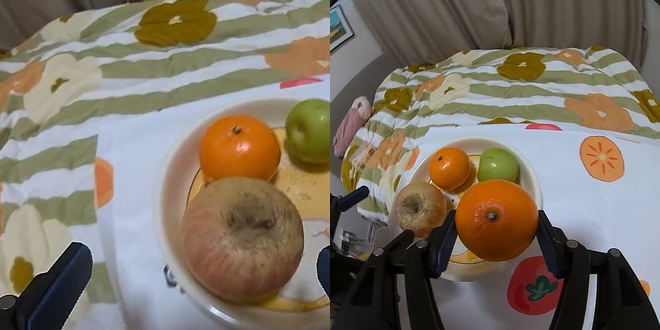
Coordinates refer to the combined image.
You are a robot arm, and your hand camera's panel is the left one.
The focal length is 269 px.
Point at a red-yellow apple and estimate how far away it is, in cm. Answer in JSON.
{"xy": [242, 239], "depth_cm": 12.5}
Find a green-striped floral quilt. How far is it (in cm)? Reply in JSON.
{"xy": [55, 98], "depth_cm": 62.2}
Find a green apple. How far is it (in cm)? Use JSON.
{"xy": [317, 130], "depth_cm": 18.8}
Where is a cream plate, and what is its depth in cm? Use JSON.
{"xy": [173, 173], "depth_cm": 20.0}
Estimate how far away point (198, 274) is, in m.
0.13
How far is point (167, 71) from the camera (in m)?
0.65
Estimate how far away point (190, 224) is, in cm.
13.6
